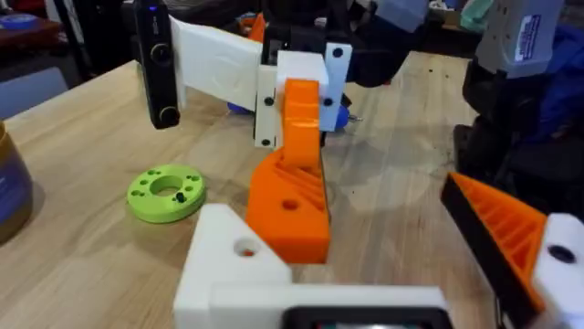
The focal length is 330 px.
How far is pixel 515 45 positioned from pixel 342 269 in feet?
0.95

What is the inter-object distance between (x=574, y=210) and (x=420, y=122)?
0.26 m

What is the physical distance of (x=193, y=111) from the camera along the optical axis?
58.7 cm

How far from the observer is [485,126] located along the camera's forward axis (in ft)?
1.39

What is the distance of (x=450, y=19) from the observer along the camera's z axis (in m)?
1.63

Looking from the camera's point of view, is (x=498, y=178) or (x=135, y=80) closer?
(x=498, y=178)

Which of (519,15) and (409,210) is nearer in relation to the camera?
(519,15)

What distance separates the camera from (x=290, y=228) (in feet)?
0.47

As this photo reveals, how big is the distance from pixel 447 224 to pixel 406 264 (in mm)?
87

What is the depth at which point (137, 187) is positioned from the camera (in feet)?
1.29

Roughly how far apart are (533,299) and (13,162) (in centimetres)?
43.5

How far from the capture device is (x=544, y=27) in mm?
332

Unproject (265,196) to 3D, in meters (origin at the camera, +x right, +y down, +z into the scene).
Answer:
(-0.011, 0.014, 0.160)

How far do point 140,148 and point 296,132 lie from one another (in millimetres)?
388

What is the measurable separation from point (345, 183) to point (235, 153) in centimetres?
16.5

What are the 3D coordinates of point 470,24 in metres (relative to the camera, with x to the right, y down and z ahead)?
(0.870, -0.689, 1.597)

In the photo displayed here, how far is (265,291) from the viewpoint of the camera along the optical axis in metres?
0.10

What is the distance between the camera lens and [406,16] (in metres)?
0.32

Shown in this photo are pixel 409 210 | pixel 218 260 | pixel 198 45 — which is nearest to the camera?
pixel 218 260

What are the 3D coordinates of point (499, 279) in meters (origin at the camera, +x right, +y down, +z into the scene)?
(0.097, 0.051, 0.153)

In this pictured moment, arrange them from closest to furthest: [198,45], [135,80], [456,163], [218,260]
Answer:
[218,260], [198,45], [456,163], [135,80]

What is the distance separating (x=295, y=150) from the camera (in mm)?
177
